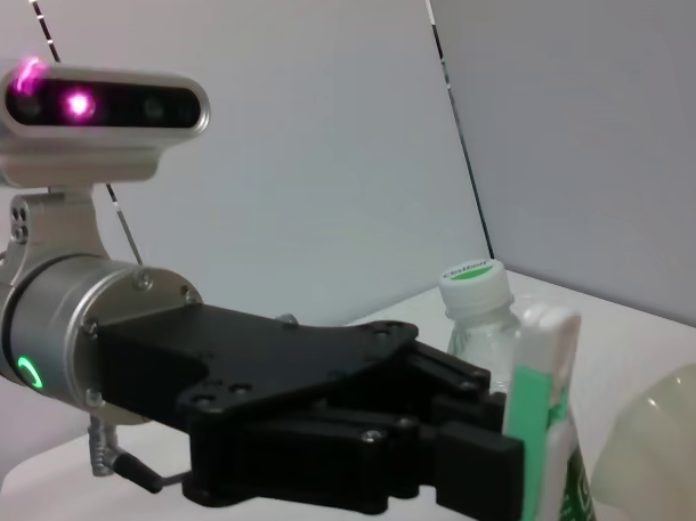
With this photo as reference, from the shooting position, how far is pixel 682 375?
0.411 m

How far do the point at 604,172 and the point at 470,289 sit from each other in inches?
14.35

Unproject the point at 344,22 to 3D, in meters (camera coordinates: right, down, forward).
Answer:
(-0.004, -0.264, 0.770)

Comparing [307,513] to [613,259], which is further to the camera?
[613,259]

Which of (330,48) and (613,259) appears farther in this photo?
(330,48)

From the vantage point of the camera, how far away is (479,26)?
0.719m

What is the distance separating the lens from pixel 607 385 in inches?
21.16

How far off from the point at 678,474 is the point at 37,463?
602 mm

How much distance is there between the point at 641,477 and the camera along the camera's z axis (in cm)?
36.6

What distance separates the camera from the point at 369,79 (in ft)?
2.596

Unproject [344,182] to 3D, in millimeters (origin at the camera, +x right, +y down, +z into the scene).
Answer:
(-5, -91, 807)

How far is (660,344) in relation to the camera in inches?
22.55

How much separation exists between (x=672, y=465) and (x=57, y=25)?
0.652 metres

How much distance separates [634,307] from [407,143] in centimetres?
31.9

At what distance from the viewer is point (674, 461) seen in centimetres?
38.6

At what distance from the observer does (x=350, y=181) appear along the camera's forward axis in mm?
809

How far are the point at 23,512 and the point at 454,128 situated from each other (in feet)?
1.986

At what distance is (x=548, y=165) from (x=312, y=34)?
292 millimetres

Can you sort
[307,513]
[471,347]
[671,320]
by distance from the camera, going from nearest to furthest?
[471,347] < [307,513] < [671,320]

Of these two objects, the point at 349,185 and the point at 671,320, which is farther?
the point at 349,185

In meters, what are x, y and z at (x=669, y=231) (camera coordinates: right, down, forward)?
(0.266, -0.024, 0.575)

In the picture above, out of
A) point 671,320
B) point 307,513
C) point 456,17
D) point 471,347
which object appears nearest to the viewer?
point 471,347

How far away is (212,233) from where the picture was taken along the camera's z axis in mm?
773
